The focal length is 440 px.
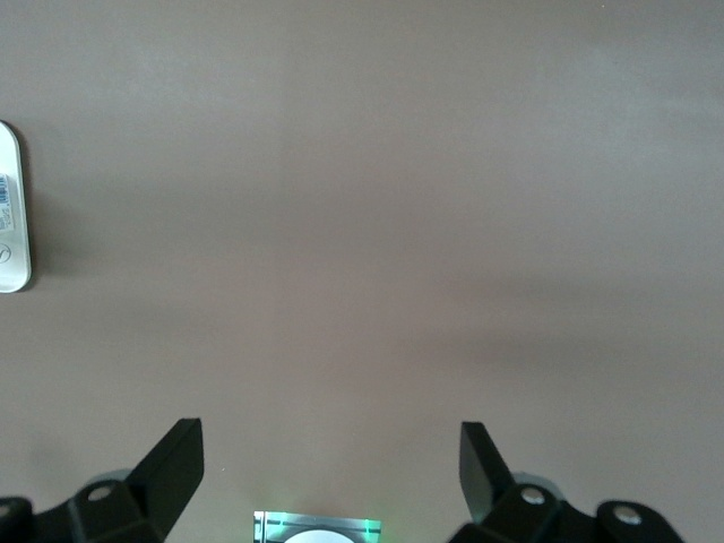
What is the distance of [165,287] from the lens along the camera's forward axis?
1.905ft

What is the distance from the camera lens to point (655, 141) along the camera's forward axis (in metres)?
0.529

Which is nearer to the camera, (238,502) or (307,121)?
(307,121)

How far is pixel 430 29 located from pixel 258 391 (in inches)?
20.28

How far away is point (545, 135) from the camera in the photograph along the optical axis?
1.733 feet

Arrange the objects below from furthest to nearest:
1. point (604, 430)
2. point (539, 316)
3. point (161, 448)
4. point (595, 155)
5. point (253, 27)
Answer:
point (604, 430) > point (539, 316) > point (595, 155) > point (253, 27) > point (161, 448)

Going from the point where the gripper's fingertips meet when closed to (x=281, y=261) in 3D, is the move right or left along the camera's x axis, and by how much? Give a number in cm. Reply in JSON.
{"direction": "left", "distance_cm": 9.8}

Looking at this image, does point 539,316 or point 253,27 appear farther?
point 539,316

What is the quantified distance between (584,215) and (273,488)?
0.586 meters

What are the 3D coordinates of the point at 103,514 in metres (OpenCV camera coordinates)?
(-0.060, 0.055, 0.099)

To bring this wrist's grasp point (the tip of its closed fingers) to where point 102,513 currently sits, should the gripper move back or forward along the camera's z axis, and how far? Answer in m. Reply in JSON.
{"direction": "back", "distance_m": 0.065}

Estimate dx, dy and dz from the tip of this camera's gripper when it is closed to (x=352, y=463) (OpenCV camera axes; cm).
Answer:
(-0.8, 22.2, 48.2)

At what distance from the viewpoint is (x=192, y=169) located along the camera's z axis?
0.541 metres

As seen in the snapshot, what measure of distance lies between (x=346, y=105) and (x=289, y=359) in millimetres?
340

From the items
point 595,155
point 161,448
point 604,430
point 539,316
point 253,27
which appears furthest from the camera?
point 604,430

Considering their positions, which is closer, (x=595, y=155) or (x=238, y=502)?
(x=595, y=155)

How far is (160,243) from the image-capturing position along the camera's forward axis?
1.855ft

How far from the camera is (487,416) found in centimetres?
62.4

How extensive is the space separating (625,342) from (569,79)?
1.155 feet

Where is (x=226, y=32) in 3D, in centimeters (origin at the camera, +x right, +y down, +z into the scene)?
(-16.0, -27.9, 50.2)

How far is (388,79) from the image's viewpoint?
20.25 inches

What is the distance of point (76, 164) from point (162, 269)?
164mm

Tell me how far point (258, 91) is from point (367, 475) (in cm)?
55.1

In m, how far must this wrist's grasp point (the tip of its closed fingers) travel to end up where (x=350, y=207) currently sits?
0.414

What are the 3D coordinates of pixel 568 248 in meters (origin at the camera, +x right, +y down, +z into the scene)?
(0.263, -0.032, 0.563)

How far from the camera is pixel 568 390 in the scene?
0.613 metres

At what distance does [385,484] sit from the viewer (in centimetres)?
65.5
